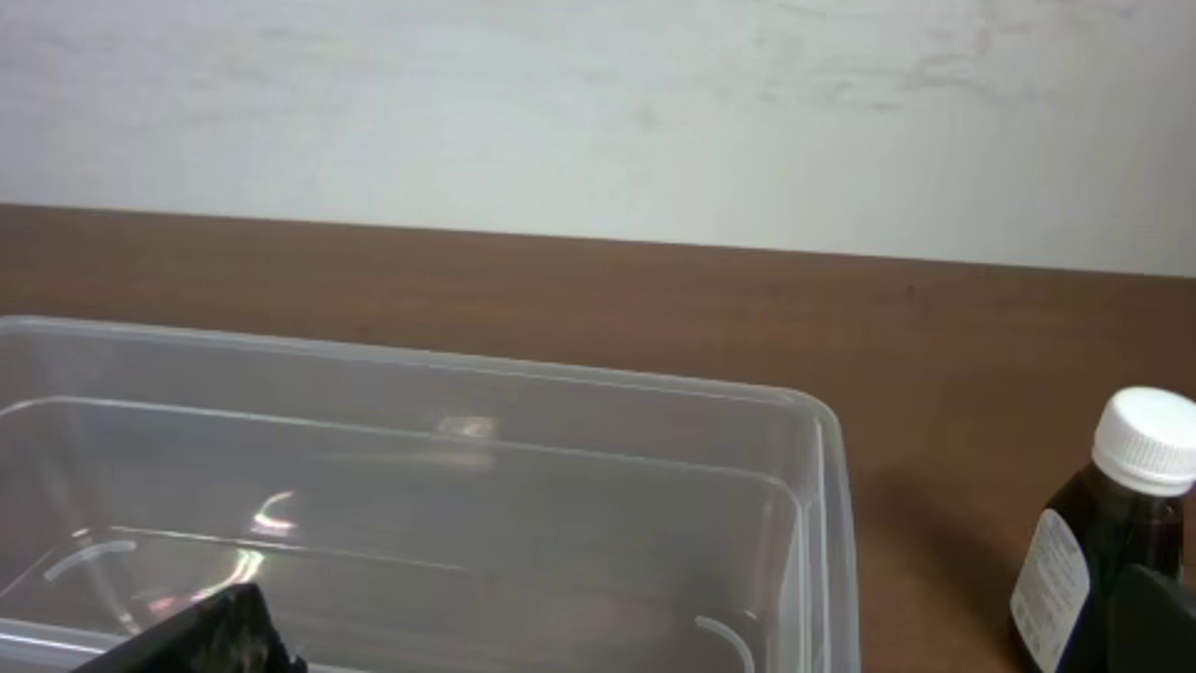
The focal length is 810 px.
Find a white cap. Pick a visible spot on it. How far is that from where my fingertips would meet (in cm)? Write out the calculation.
Where the fingertips would meet: pixel (658, 628), depth ≈ 9.5 cm
White cap: pixel (1155, 438), depth ≈ 23.2 cm
Forward = object depth - fingertip depth = 23.2 - 9.5 = 13.7 cm
Right of the fingertips ≈ 14.4 cm
Down from the fingertips ≈ -0.4 cm
Distance = √(forward² + right² + down²) = √(13.7² + 14.4² + (-0.4)²) = 19.9 cm
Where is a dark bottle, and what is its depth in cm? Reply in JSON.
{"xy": [1110, 525], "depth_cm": 24.9}
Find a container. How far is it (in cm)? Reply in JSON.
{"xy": [544, 542], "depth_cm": 31.1}
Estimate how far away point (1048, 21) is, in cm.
53.9
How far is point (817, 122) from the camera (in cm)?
59.2
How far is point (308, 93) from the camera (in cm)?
61.6
